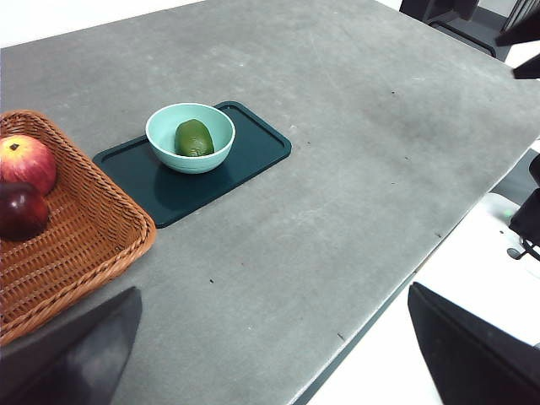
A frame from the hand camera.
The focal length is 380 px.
If someone said the camera shows the avocado on the gripper's right, would you agree or disagree?
Answer: Disagree
Seen from the camera, would moving rightward make the gripper's sideways miss of the avocado worse?
Answer: Yes
